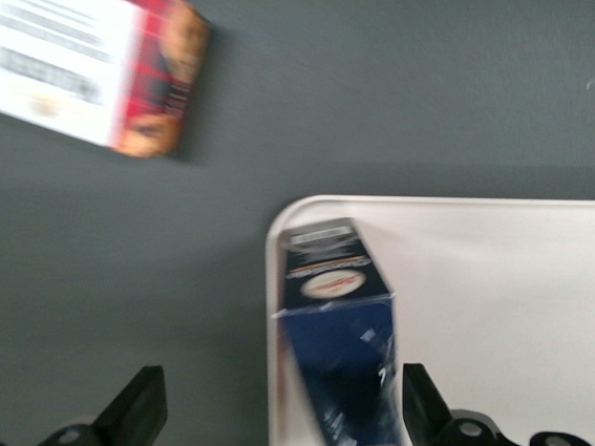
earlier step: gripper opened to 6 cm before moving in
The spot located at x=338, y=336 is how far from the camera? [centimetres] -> 13.3
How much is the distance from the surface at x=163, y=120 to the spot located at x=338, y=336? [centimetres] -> 14.9
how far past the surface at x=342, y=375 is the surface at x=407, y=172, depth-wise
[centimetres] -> 11.7
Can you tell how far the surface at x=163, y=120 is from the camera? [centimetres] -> 21.6
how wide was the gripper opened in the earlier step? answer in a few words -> 6 cm
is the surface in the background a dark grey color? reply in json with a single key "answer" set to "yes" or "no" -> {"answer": "yes"}
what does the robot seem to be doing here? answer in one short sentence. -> it seems to be moving a box into or out of a tray.
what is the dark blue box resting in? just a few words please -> a white tray
